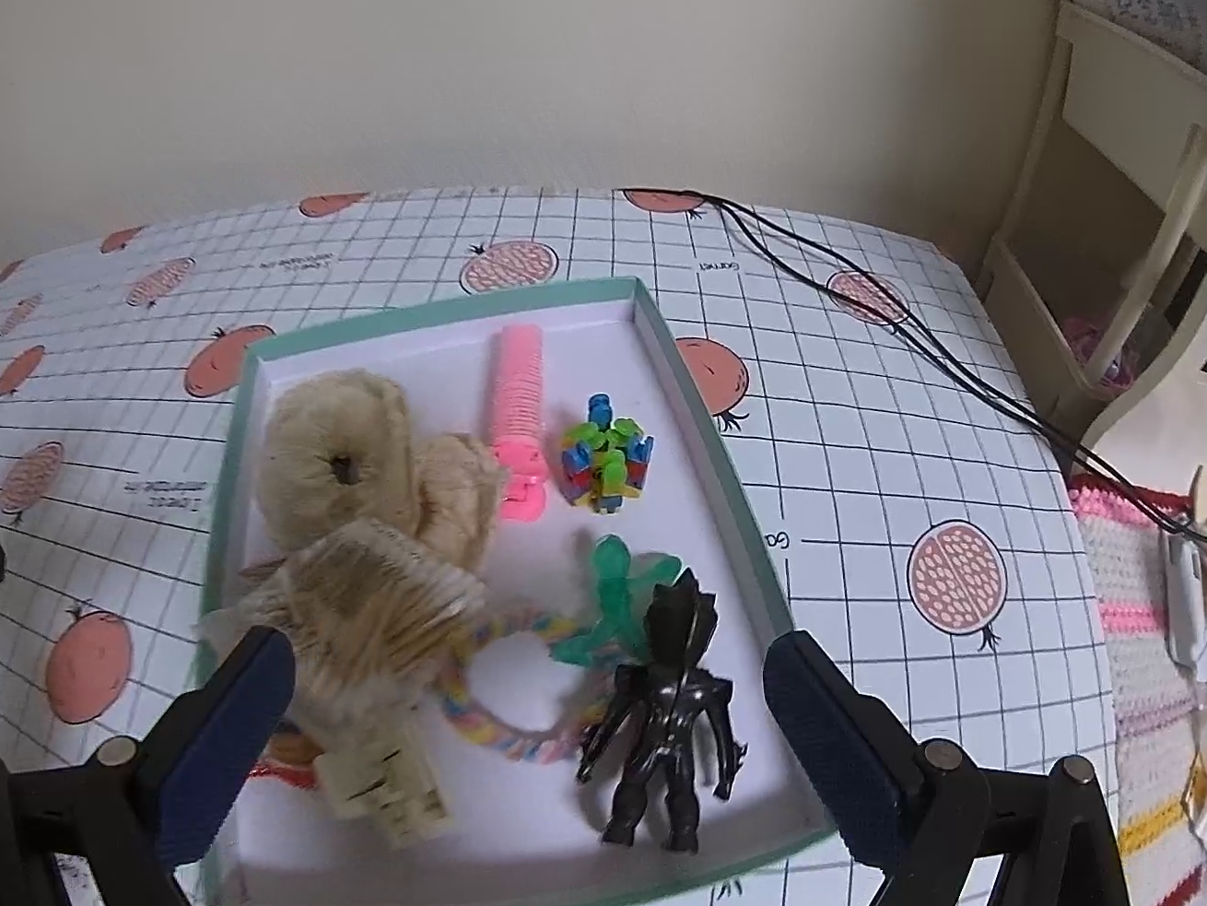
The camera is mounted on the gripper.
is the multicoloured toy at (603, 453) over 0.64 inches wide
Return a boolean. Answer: True
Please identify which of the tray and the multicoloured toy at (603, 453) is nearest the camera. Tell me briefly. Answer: The tray is in front.
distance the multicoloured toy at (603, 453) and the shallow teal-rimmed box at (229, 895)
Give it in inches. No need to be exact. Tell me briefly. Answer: Just about 10 inches.
